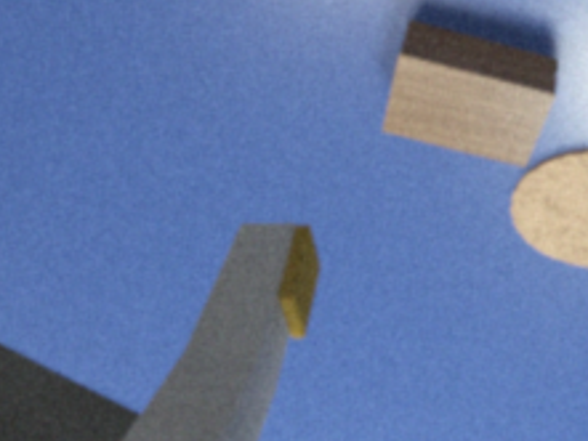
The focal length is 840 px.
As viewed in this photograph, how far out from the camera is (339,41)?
0.410 m

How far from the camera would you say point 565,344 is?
56.7cm

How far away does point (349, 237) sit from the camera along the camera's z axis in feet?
1.749

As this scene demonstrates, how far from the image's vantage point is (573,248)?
479mm

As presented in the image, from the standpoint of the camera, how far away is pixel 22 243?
629mm
